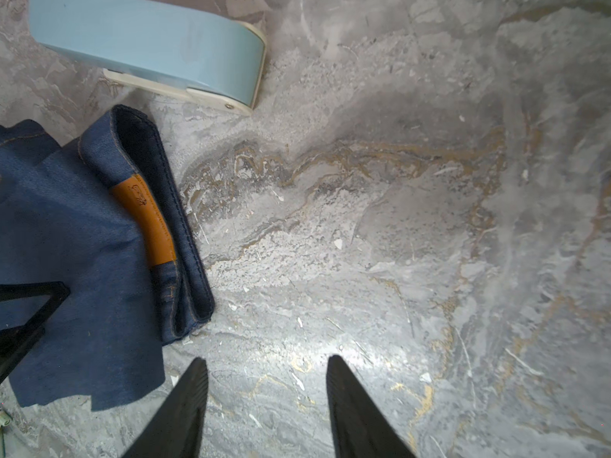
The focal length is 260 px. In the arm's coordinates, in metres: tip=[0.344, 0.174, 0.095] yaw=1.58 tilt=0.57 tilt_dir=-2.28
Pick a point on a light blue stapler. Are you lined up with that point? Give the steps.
Light blue stapler: at (177, 51)
Spot straight below the gripper: (325, 296)
Gap right in the picture ≈ -0.072 m
Gap up in the picture ≈ 0.133 m
Picture right, in the arm's axes = (cos(yaw), sin(yaw)) = (cos(1.58), sin(1.58)) = (-0.009, 1.000)
Picture up, in the arm's axes = (-sin(yaw), cos(yaw)) = (-1.000, -0.009)
Move = gap right × picture right + gap up × picture up = -0.072 × (-0.009, 1.000) + 0.133 × (-1.000, -0.009) = (-0.132, -0.073) m
Goal = tip + move = (0.344, 0.174) + (-0.132, -0.073) = (0.212, 0.101) m
Distance to move = √((-0.132)² + (-0.073)²) = 0.151 m
Lined up (within 0.02 m)? 0.151 ≥ 0.02, so no
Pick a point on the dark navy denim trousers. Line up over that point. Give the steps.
Dark navy denim trousers: at (42, 223)
Spot straight below the gripper: (325, 296)
Gap right in the picture ≈ -0.252 m
Gap up in the picture ≈ 0.036 m
Picture right, in the arm's axes = (cos(yaw), sin(yaw)) = (cos(1.58), sin(1.58)) = (-0.009, 1.000)
Picture up, in the arm's axes = (-sin(yaw), cos(yaw)) = (-1.000, -0.009)
Move = gap right × picture right + gap up × picture up = -0.252 × (-0.009, 1.000) + 0.036 × (-1.000, -0.009) = (-0.034, -0.252) m
Goal = tip + move = (0.344, 0.174) + (-0.034, -0.252) = (0.310, -0.078) m
Distance to move = √((-0.034)² + (-0.252)²) = 0.254 m
Already lined up (within 0.02 m)? 0.254 ≥ 0.02, so no
